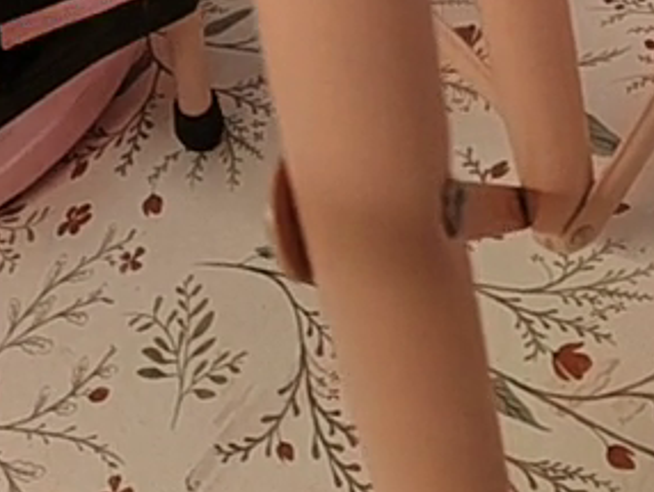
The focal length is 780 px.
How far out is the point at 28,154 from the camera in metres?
0.31

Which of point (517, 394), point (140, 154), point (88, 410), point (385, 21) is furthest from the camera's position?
point (140, 154)

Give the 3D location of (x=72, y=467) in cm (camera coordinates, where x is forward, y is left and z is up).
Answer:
(23.9, 8.4, -7.1)

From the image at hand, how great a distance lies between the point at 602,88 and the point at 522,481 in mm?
146

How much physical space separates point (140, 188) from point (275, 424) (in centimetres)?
13.1

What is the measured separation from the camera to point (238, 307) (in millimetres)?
255

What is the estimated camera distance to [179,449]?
8.99 inches

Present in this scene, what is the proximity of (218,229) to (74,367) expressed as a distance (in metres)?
0.07

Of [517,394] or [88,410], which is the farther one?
[88,410]

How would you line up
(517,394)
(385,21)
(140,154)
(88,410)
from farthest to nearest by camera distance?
(140,154) → (88,410) → (517,394) → (385,21)

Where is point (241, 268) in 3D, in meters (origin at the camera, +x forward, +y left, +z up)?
(0.265, 0.029, -0.008)

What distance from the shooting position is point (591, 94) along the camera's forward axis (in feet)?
0.85

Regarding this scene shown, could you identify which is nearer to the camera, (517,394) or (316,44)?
(316,44)

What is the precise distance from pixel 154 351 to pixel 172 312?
1.5 centimetres

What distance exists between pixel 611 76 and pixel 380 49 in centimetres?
23.7

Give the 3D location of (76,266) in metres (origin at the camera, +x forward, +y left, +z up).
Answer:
(0.298, 0.099, -0.008)

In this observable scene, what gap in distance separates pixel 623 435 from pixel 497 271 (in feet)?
0.21

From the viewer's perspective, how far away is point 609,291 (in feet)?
0.69

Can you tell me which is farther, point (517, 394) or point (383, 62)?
point (517, 394)

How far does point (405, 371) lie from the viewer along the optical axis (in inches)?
2.35

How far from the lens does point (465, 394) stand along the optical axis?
61mm

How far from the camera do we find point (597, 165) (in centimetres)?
23.9

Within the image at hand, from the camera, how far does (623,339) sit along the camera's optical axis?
199 millimetres
